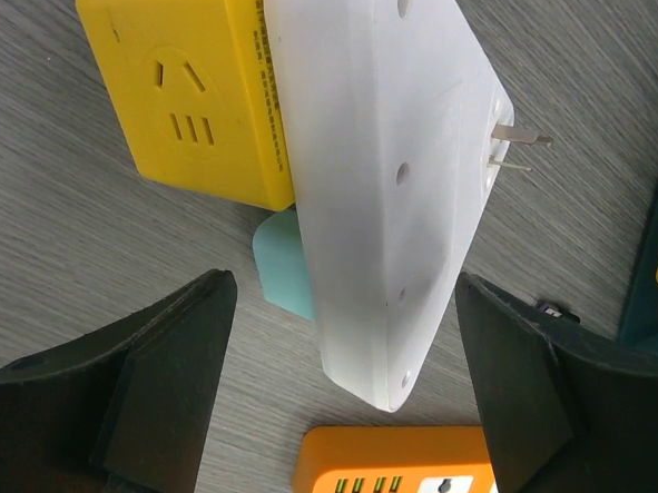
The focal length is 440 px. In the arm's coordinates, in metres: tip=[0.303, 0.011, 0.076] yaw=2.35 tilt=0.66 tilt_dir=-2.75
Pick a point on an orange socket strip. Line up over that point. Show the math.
Orange socket strip: at (342, 459)
Going straight down, the gripper lands at: (344, 281)
Offset right in the picture: about 0.011 m
Offset up in the picture: about -0.117 m
Picture right, in the arm's axes = (cos(yaw), sin(yaw)) = (cos(2.35), sin(2.35)) = (-0.703, 0.711)
Picture up, in the arm's axes = (-sin(yaw), cos(yaw)) = (-0.711, -0.703)
Move = offset right * picture right + offset up * picture up = 0.011 * (-0.703, 0.711) + (-0.117) * (-0.711, -0.703) = (0.075, 0.090) m
Goal = tip + move = (0.303, 0.011) + (0.075, 0.090) = (0.378, 0.101) m
Length of the move = sqrt(0.075^2 + 0.090^2) = 0.117 m
Lined up before the move (within 0.02 m)? 0.117 >= 0.02, so no
